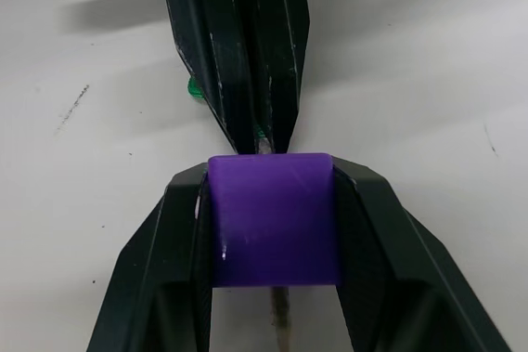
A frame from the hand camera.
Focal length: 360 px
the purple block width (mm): 26
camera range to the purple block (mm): 79
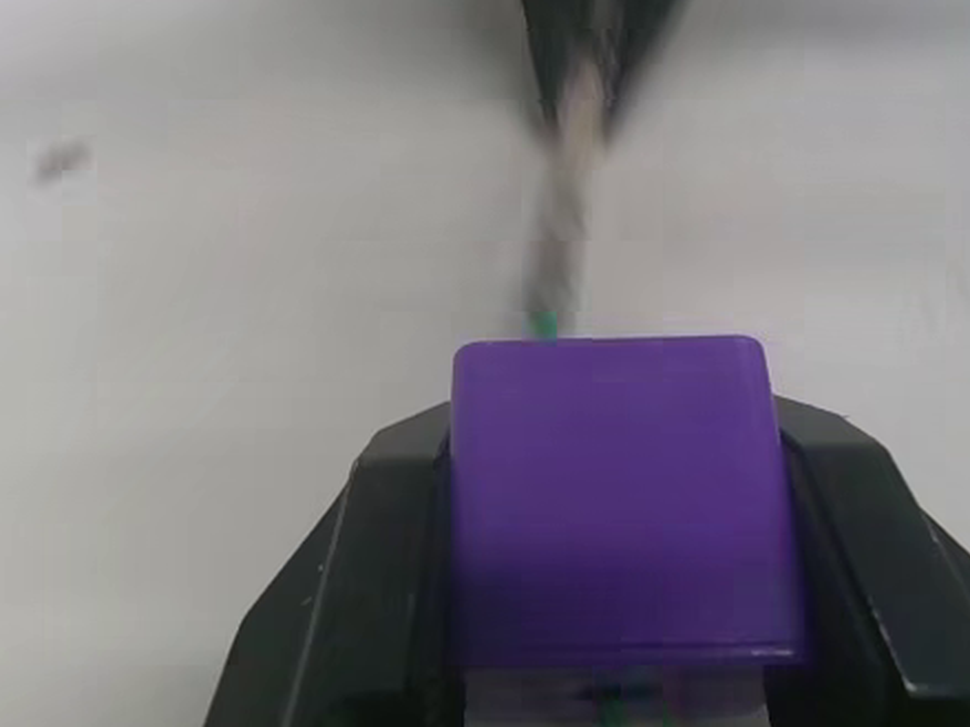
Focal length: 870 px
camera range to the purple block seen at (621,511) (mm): 70
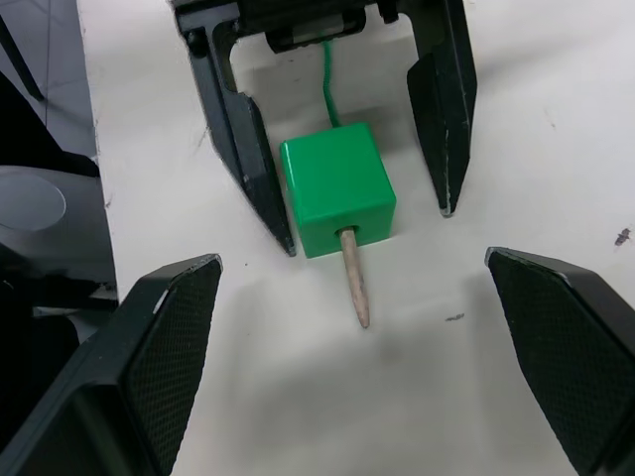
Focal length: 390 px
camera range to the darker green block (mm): 113
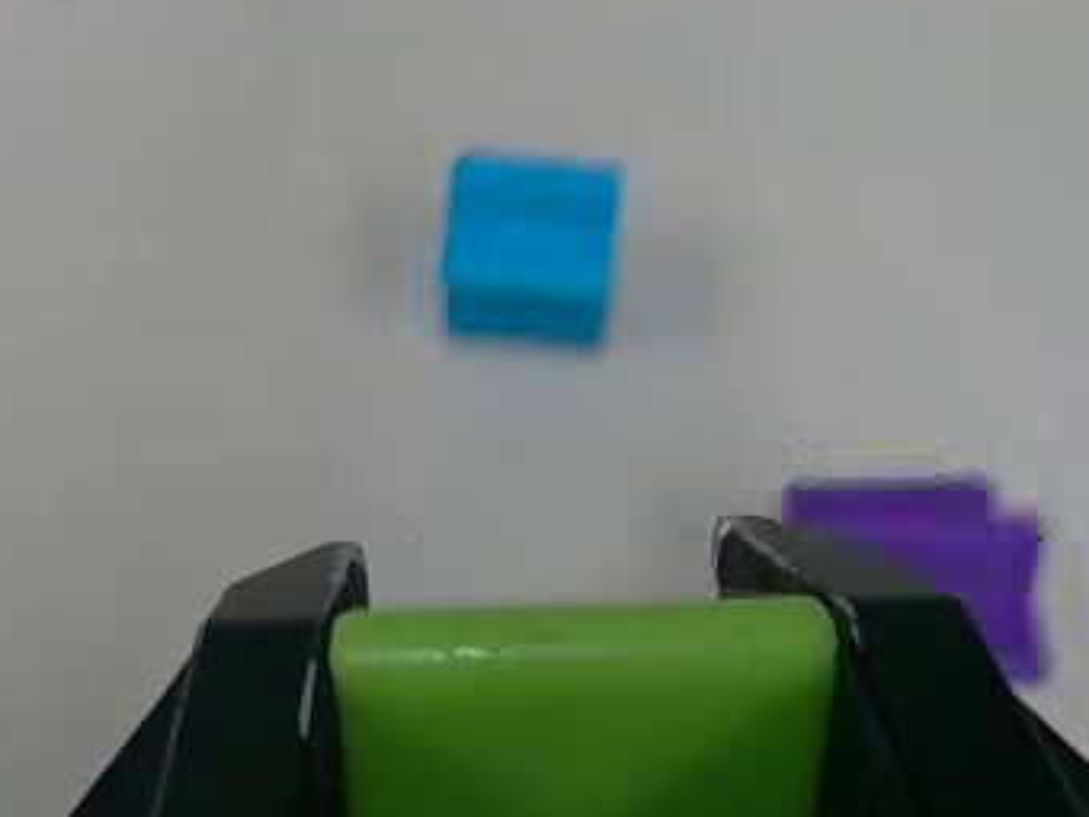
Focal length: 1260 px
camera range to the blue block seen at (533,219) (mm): 232
